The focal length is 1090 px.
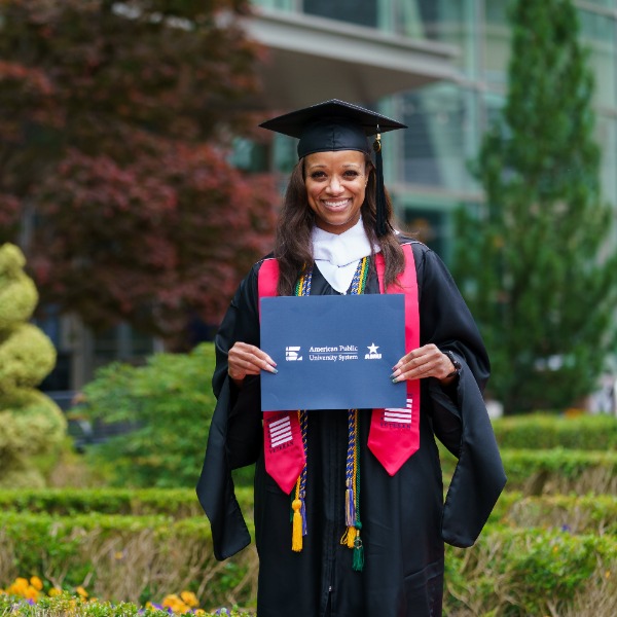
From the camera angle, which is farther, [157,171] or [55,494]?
[157,171]

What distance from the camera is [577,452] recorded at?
7434 millimetres

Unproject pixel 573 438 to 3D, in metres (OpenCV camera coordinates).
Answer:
(2.28, 1.12, 9.40)

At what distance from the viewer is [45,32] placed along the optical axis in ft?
31.7

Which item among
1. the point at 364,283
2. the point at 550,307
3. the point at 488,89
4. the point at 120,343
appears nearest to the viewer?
the point at 364,283

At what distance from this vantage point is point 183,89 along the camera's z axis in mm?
10617

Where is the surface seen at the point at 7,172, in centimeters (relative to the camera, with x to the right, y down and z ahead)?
(-290, -131, 1052)

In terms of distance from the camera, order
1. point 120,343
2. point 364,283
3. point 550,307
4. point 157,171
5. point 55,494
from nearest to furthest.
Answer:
point 364,283 → point 55,494 → point 157,171 → point 550,307 → point 120,343

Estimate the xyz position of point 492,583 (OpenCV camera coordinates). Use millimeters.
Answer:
(725, 1086, 4305)

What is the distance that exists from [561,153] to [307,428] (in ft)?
33.6

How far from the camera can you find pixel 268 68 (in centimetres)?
1371

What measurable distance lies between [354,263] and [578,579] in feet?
6.30

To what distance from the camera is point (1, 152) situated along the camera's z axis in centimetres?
1045

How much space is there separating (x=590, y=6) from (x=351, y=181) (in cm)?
1776

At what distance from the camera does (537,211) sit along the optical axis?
12.6 metres

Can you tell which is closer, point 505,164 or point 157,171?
point 157,171

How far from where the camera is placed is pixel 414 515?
282cm

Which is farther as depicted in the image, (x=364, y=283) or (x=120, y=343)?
(x=120, y=343)

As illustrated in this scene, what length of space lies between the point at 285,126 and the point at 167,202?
645cm

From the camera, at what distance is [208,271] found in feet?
32.4

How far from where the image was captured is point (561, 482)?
716 centimetres

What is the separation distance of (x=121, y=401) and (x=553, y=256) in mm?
6543

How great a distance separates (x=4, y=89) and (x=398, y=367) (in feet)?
25.4
